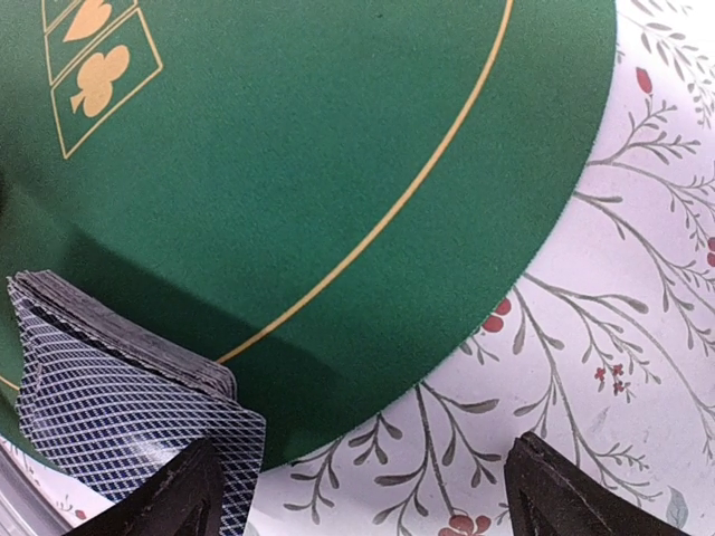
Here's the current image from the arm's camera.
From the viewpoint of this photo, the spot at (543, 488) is 0.073 m away.
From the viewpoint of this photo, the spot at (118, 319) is 0.098 m away.
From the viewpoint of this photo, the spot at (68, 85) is 0.117 m away.
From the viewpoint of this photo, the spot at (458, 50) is 0.097 m away.
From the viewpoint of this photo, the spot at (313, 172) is 0.102 m away.
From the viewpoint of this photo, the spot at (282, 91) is 0.104 m away.
